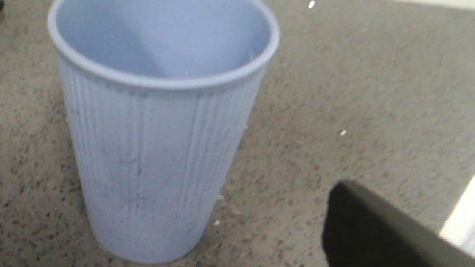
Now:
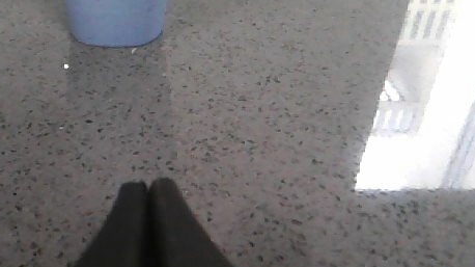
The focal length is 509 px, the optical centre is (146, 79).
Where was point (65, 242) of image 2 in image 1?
out of view
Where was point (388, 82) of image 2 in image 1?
out of view
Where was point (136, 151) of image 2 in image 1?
out of view
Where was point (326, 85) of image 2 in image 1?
out of view
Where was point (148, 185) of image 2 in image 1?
out of view
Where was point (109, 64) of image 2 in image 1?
out of view
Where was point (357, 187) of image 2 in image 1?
out of view
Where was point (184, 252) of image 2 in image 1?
on the gripper
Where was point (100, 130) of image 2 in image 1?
out of view
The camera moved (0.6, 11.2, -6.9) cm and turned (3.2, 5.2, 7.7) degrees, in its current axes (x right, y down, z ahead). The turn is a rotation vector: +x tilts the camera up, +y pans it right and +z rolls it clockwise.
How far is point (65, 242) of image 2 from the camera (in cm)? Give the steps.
Match in image 1: out of view, so can't triangulate
Estimated depth ≈ 17.5 cm
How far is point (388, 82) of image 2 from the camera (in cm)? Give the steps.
Match in image 1: out of view, so can't triangulate
Estimated depth ≈ 26.5 cm
